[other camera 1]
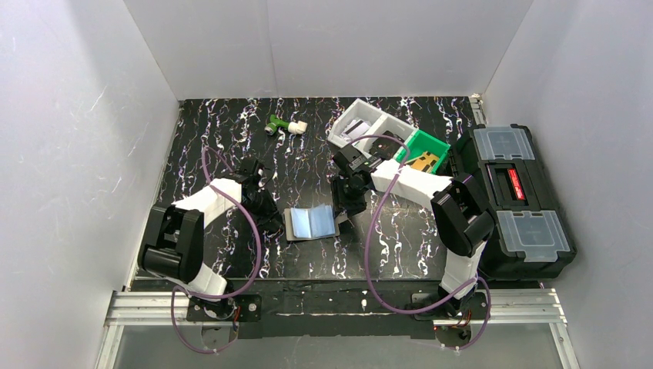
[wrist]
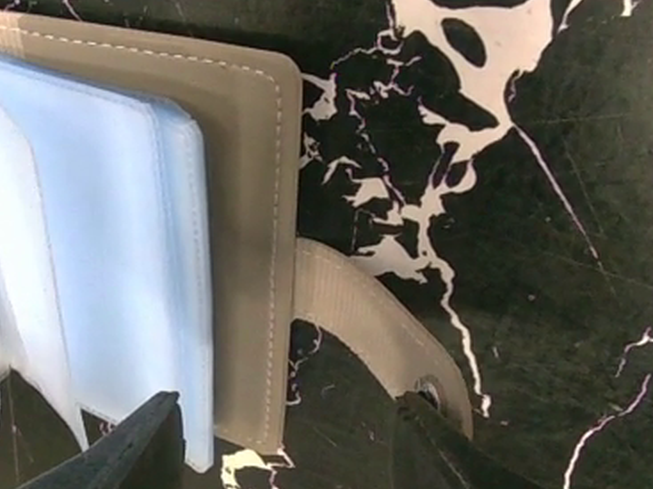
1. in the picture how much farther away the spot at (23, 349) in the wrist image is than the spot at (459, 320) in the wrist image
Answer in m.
0.030 meters.
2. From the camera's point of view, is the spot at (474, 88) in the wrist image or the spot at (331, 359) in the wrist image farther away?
The spot at (331, 359) in the wrist image.
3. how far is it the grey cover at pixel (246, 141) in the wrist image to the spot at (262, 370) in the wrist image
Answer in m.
0.060 meters.
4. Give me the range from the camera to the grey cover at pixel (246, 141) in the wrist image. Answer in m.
0.154 meters.
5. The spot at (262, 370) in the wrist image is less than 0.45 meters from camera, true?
Yes.
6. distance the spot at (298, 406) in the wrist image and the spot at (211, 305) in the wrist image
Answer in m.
0.047 meters.
